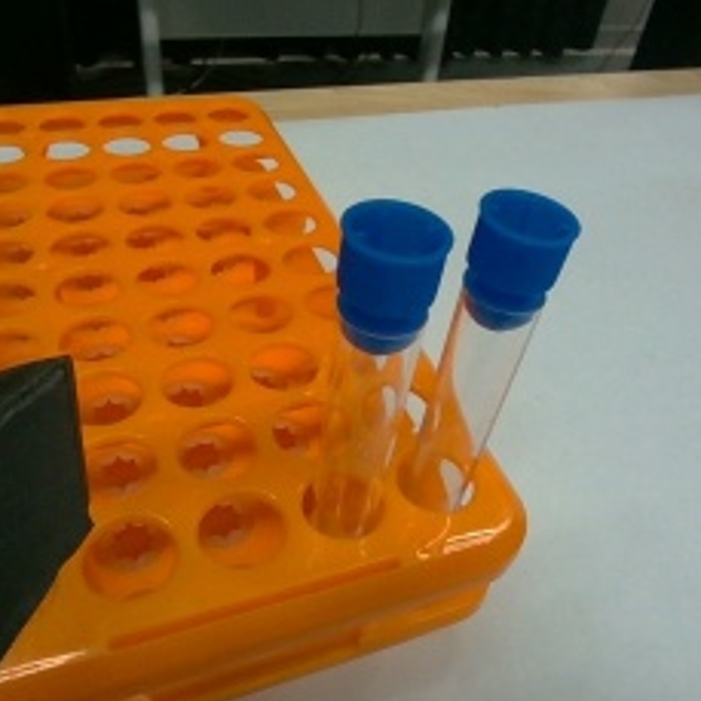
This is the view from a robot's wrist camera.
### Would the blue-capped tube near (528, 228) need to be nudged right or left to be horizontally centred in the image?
left

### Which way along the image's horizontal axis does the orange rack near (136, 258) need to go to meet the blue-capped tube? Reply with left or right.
right

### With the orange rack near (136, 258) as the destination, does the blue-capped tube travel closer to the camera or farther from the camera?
farther

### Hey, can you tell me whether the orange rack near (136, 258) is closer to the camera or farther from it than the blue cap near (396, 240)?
farther

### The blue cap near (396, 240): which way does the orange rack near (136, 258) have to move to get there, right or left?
right

